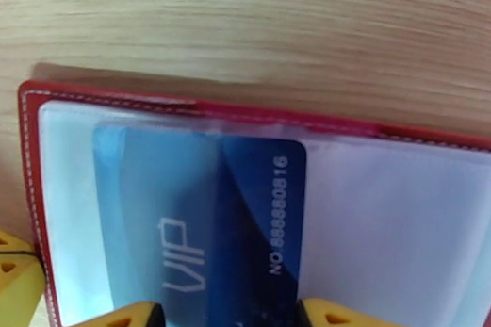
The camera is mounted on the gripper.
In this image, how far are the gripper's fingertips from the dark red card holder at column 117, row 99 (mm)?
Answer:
63 millimeters
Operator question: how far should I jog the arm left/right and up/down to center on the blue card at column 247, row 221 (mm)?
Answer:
3 millimeters right, 28 millimeters up
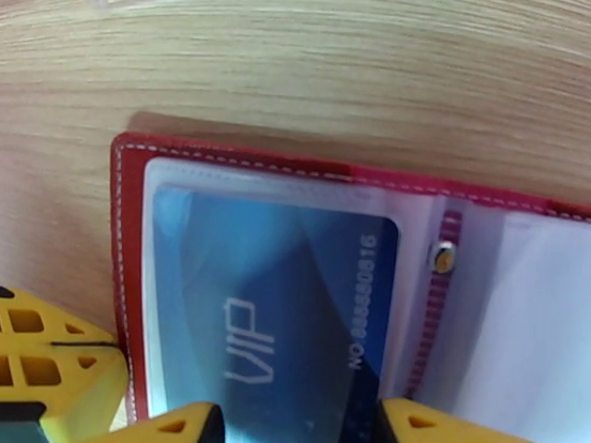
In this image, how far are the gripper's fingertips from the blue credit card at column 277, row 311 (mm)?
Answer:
26 millimeters
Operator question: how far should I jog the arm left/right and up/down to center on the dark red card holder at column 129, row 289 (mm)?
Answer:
43 millimeters left, 14 millimeters up
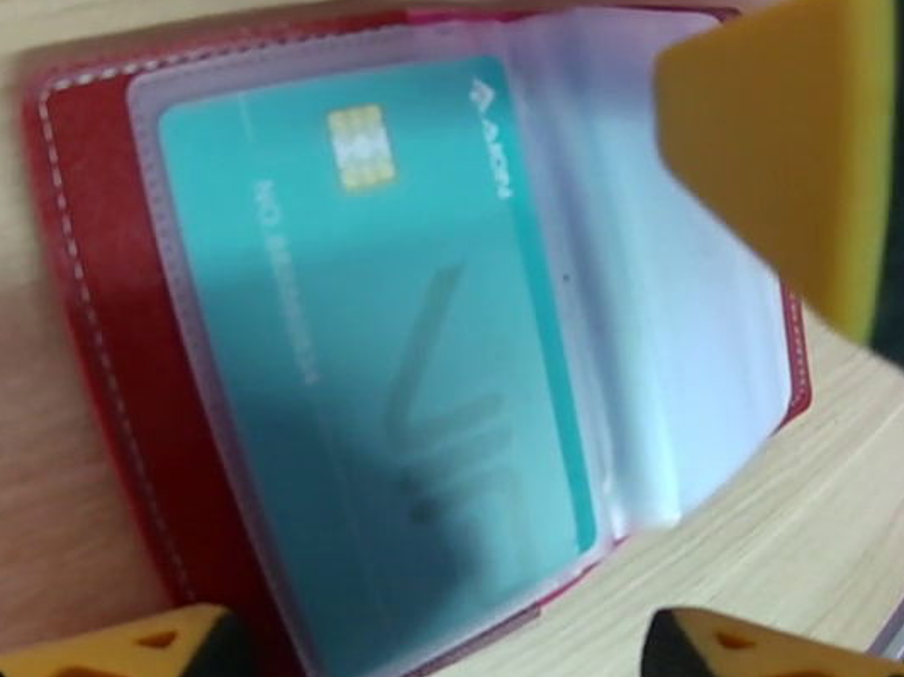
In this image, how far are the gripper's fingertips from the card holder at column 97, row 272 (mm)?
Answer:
68 millimeters
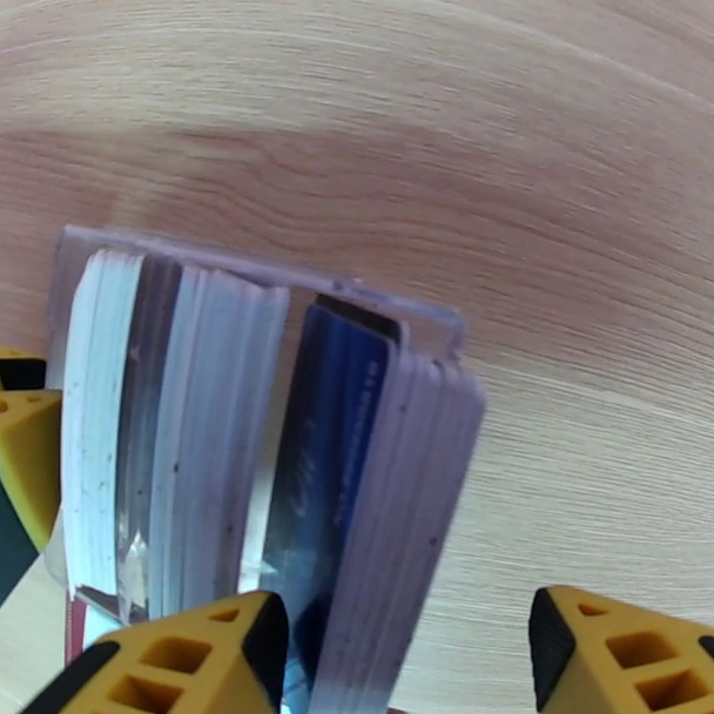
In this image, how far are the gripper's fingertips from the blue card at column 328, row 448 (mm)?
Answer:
38 millimeters
